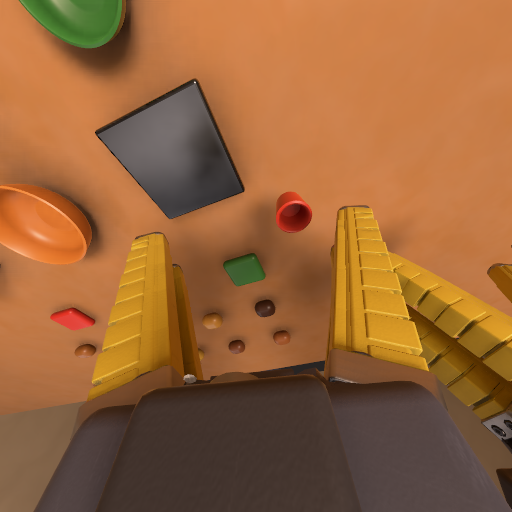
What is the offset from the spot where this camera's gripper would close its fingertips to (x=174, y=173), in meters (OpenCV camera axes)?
(-0.079, -0.074, 0.047)

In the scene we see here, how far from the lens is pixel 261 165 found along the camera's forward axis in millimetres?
212

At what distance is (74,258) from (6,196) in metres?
0.086

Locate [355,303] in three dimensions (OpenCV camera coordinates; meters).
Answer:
(0.035, 0.017, 0.069)

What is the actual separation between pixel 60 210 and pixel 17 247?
0.096 m

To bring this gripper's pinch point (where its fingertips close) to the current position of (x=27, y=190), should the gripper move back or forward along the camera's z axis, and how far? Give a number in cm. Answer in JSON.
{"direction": "forward", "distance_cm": 4.1}

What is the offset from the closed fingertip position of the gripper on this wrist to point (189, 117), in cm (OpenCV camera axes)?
(-5.3, -10.6, 1.4)

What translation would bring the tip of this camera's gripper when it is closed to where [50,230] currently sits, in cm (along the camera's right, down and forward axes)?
(-26.0, -2.4, 10.0)

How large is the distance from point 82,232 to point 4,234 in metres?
0.093

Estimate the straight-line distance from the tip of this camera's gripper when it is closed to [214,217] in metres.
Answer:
0.124

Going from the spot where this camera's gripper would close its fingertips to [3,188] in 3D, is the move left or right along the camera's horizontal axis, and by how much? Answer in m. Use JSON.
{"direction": "left", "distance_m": 0.234}

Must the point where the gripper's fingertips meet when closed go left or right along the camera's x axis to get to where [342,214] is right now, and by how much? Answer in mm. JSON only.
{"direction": "right", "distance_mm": 57}

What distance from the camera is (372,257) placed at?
8.5 cm

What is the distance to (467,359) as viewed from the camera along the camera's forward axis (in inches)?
4.23

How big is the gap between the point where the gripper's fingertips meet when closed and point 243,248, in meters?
0.140

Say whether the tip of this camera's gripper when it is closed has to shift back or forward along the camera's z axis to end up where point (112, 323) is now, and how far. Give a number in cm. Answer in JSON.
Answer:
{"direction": "back", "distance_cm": 7.0}

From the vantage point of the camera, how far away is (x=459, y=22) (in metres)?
0.150

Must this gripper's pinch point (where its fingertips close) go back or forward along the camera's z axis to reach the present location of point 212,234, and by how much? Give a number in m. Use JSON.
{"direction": "forward", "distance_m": 0.122}

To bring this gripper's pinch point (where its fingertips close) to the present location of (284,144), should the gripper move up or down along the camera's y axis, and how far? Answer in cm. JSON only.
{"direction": "up", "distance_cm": 10.7}

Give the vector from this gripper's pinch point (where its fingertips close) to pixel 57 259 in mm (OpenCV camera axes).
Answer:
(-248, 13, 97)
